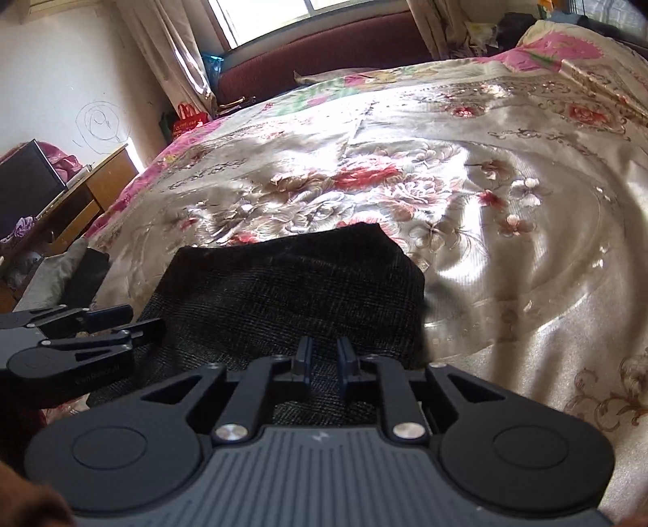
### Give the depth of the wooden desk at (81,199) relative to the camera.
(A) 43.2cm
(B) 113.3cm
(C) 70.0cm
B

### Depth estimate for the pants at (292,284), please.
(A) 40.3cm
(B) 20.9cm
B

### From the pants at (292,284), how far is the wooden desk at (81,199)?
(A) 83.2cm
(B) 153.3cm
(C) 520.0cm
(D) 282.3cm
B

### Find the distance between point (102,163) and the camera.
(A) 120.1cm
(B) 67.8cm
A

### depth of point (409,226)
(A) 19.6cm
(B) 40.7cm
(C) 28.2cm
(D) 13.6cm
C

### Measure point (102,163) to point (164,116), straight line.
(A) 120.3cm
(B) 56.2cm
A

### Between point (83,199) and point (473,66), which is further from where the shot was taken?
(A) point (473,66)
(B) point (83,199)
B

